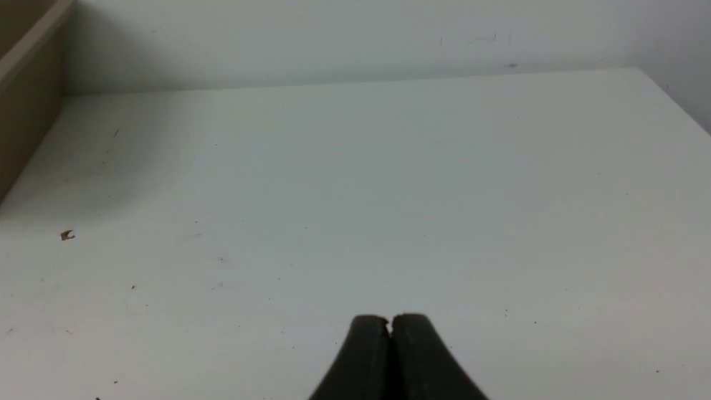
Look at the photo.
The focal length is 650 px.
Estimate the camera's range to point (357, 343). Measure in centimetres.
10.2

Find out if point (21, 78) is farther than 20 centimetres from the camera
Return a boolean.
True

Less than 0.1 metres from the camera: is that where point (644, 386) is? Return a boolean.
False

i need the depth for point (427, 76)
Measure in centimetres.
59.2

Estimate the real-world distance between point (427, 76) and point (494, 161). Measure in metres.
0.157

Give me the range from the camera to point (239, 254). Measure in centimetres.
39.0

